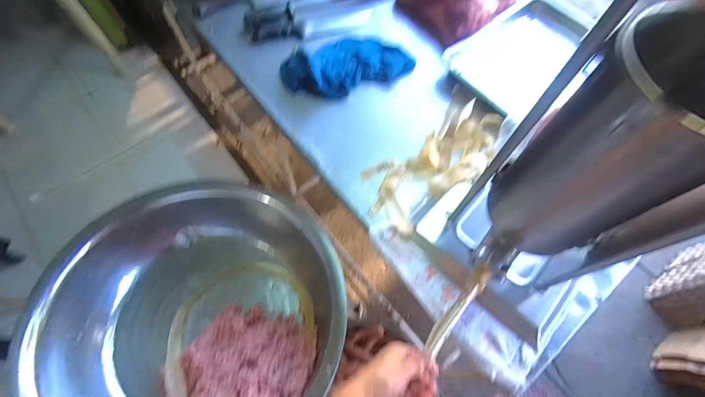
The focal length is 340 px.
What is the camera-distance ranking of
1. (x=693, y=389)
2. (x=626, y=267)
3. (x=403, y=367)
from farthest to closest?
(x=693, y=389)
(x=626, y=267)
(x=403, y=367)

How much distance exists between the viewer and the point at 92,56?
5.553 feet

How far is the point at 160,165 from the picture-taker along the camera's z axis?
57.36 inches

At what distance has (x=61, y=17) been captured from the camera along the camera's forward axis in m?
1.68

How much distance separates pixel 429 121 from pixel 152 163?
1.22 metres

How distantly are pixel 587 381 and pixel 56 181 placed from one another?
232.5 cm

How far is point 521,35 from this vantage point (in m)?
0.93

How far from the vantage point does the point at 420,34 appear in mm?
893

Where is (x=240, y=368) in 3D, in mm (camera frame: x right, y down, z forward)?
(-220, 337, 668)

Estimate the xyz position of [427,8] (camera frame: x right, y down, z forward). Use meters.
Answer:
(0.198, -0.497, 0.895)

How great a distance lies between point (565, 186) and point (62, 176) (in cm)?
197.8

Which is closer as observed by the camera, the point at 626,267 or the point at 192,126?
the point at 626,267

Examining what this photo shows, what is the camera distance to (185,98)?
64.91 inches

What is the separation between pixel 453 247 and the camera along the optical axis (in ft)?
2.04

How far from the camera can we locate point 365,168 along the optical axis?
71.7cm

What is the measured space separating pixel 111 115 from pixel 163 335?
136.0cm

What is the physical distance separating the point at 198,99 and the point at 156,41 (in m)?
0.37

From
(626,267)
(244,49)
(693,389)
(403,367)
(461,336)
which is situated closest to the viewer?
(403,367)

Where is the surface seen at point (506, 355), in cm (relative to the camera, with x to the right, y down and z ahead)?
(25.7, 26.2, 55.5)

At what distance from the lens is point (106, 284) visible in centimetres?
75.3

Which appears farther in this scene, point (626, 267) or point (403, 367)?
point (626, 267)

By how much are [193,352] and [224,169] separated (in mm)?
953

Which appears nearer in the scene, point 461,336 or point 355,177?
point 461,336
